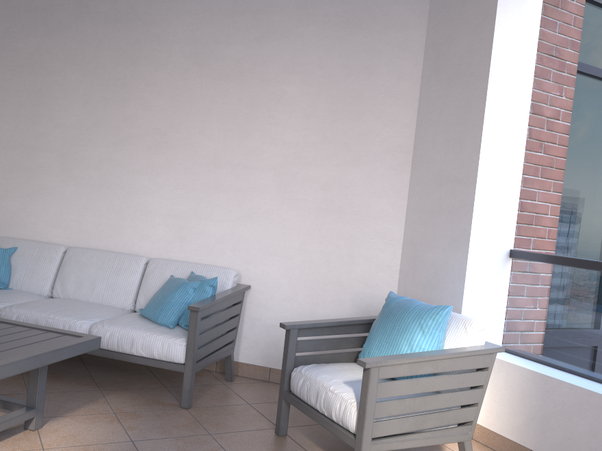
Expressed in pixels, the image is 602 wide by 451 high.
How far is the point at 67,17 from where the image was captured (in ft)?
15.2

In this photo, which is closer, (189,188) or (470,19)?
(470,19)

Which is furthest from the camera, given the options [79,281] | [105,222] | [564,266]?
[105,222]

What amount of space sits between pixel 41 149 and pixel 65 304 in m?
1.40

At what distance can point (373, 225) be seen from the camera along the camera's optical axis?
3.98 meters

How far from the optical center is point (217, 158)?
14.1 feet

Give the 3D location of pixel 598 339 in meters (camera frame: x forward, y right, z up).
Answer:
(3.06, 1.50, -0.57)

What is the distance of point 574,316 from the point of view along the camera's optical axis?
3188 mm

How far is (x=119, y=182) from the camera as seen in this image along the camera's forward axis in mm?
4502

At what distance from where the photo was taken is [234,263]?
424cm

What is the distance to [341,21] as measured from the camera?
13.3 ft

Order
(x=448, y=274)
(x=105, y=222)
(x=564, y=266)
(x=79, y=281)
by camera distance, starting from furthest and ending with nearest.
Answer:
(x=105, y=222) → (x=79, y=281) → (x=448, y=274) → (x=564, y=266)

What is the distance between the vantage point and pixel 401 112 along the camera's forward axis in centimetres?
394

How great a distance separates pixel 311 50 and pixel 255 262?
1492 millimetres

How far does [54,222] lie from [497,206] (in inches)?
128

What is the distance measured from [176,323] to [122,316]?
1.40 ft

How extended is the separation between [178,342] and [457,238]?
67.5 inches

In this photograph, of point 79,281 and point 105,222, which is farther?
point 105,222

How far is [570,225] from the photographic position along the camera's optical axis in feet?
14.1

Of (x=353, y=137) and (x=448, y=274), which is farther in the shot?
(x=353, y=137)

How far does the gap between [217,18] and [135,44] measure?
26.4 inches

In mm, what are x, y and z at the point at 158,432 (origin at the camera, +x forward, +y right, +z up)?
(3056, -723, -1052)

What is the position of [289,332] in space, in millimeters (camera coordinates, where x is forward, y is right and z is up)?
(3171, -59, -561)
